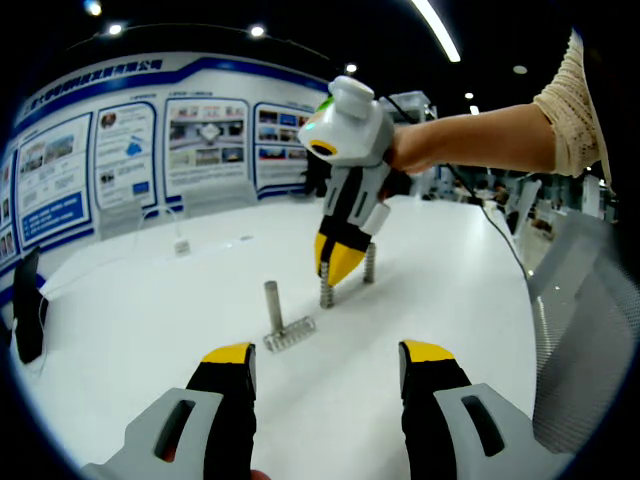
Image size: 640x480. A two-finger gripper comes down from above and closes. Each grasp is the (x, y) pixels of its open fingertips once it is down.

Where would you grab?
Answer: [[253, 323], [298, 304]]

